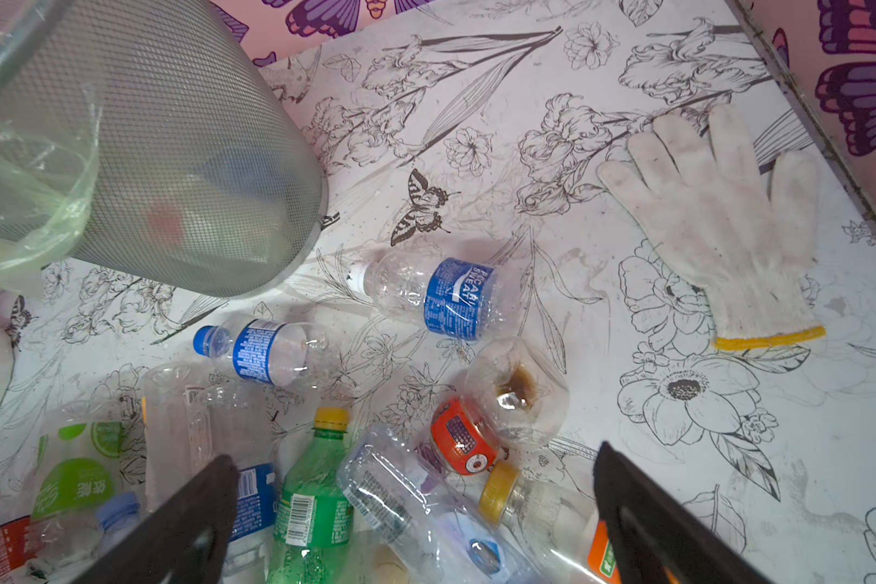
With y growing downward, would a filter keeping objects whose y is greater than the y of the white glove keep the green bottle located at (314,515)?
yes

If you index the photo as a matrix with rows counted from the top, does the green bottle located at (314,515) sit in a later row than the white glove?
yes

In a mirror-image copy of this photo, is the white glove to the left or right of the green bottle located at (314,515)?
left

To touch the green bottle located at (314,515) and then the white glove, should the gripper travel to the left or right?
right

